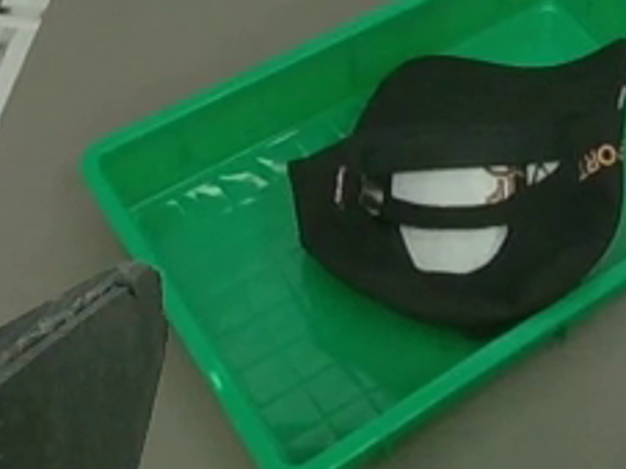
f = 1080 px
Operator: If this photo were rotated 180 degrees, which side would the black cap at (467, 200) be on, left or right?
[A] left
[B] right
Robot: A
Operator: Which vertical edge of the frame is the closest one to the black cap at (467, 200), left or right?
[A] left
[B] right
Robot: B
